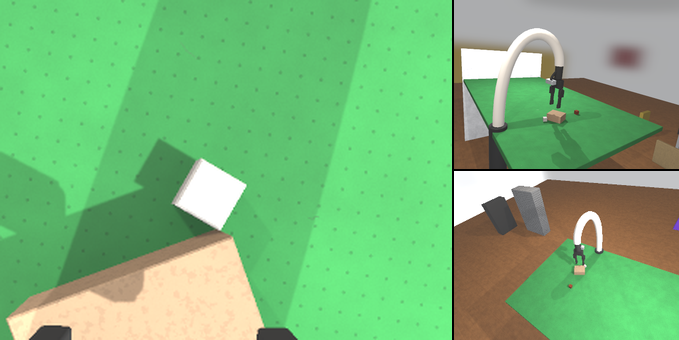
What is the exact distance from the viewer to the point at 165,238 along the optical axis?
23.0 cm

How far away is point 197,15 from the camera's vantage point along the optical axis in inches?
9.34

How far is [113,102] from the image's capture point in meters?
0.228

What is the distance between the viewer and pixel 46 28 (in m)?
0.225

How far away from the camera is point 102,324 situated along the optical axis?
18.2 cm

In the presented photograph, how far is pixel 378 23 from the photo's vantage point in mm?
252
